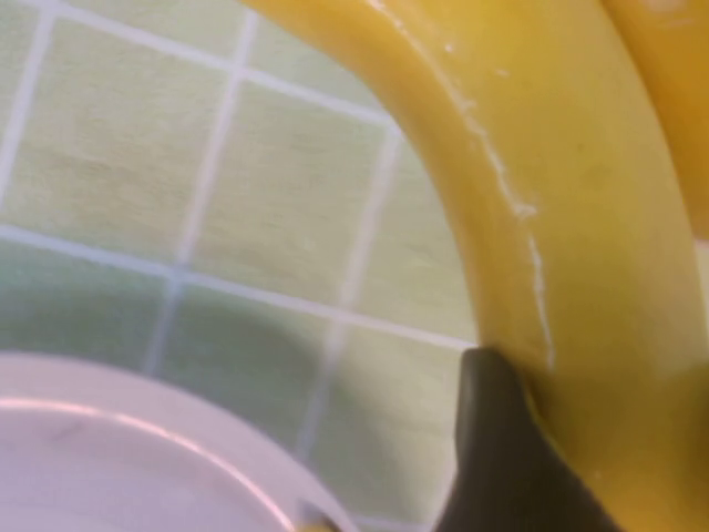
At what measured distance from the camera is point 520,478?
7.6 centimetres

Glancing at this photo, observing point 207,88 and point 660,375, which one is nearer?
point 660,375

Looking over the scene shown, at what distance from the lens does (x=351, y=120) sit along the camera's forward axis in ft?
0.560

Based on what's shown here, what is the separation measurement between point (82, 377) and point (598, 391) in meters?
0.109

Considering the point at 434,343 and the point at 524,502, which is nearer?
the point at 524,502

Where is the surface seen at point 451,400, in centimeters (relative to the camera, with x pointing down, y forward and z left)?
(3.5, 18.2, -2.9)

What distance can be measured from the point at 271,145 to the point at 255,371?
57 millimetres

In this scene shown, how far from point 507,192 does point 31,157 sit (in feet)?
0.351

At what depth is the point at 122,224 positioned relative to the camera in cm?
15.7

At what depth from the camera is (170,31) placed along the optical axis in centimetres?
15.8

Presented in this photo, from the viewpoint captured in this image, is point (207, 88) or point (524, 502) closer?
point (524, 502)

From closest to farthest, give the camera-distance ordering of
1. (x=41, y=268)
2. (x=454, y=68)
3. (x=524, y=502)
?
(x=524, y=502) → (x=454, y=68) → (x=41, y=268)

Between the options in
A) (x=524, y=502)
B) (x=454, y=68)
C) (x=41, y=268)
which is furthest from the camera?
(x=41, y=268)

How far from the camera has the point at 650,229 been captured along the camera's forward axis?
0.106 meters

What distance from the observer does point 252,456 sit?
0.541 ft

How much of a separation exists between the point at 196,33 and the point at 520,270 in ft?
0.323

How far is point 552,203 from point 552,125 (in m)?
0.012

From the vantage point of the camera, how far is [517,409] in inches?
3.66

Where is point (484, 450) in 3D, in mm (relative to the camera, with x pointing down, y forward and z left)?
(22, 83, -17)

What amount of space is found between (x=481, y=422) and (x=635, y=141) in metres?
0.052

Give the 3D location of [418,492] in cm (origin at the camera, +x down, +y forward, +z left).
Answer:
(5.9, 18.0, -2.0)

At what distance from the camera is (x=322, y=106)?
168 millimetres

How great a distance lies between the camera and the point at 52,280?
0.153m
